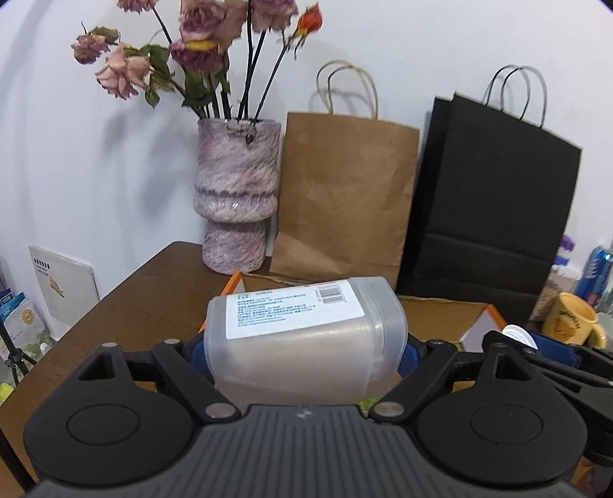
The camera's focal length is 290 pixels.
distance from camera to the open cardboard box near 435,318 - 13.2 in
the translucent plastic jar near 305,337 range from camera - 3.8 in
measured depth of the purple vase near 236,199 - 15.3 in
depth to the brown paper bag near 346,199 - 16.6 in
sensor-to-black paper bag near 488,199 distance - 13.5 in
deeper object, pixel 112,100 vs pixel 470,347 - pixel 112,100
